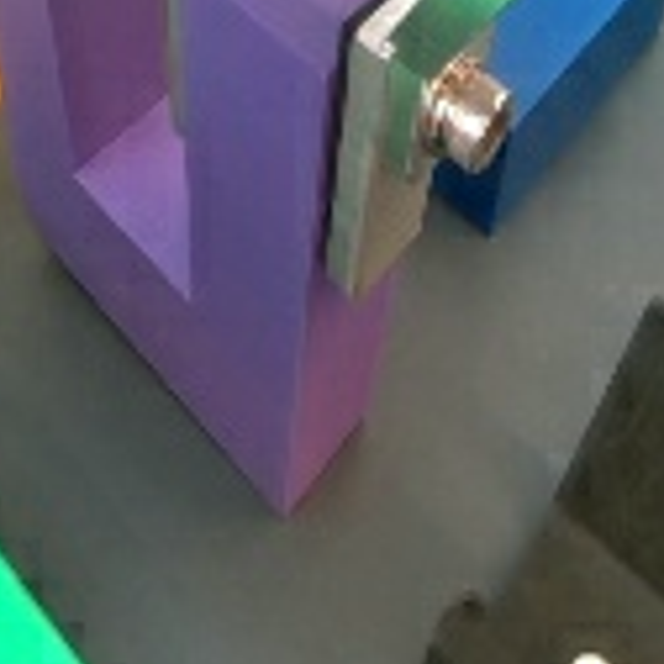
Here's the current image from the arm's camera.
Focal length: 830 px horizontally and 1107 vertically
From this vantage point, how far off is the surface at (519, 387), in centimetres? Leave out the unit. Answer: 21.5
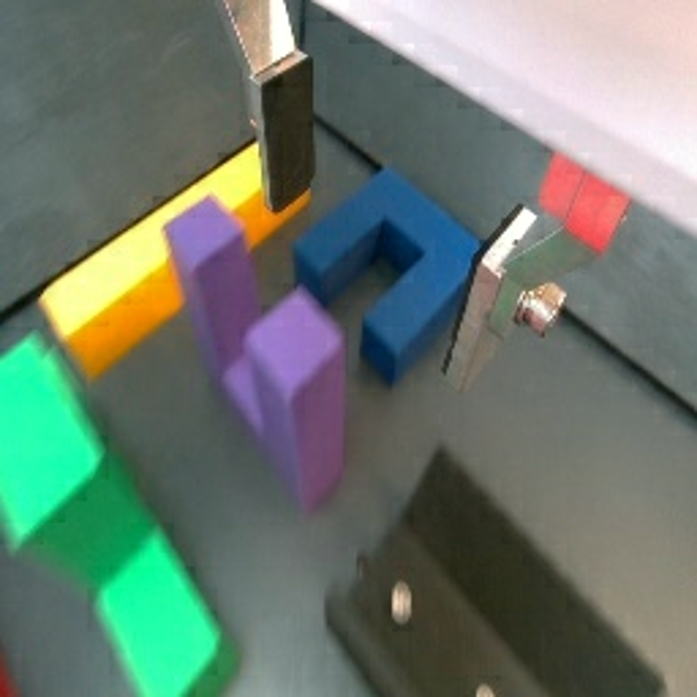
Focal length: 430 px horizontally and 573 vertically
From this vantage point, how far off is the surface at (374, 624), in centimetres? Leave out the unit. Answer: 21.4
